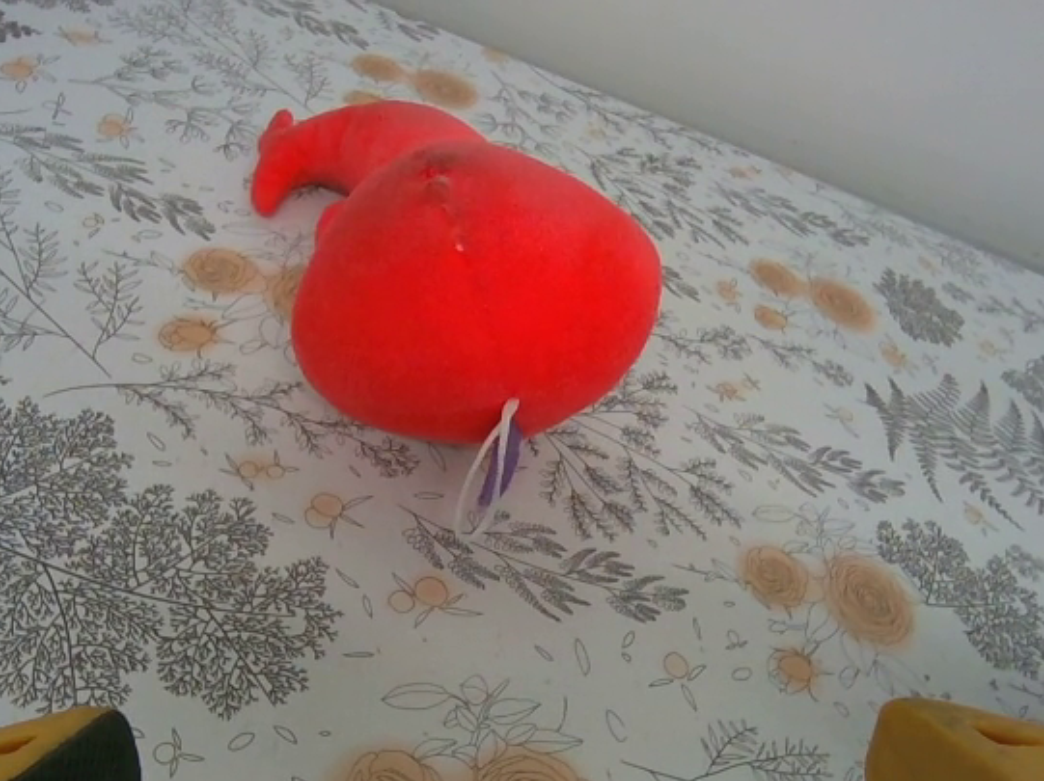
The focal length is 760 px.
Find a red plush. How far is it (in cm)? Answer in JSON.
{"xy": [477, 280], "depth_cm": 22.2}
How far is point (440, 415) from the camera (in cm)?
24.3
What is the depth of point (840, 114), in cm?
53.1
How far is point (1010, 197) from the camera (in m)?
0.54
